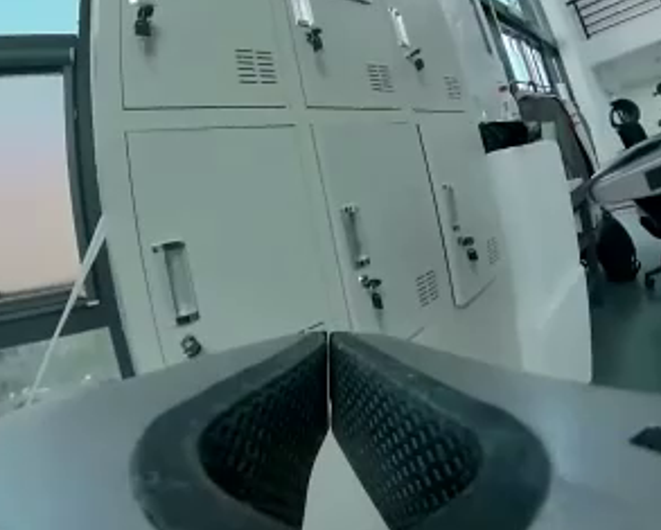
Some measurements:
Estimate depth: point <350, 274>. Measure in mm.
611 mm.
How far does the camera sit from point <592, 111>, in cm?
452.3 cm.
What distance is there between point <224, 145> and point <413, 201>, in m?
0.426 m.
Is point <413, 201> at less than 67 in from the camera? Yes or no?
Yes.
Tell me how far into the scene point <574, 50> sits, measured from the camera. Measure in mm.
4354 mm.
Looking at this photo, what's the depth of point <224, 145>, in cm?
46.3 cm.
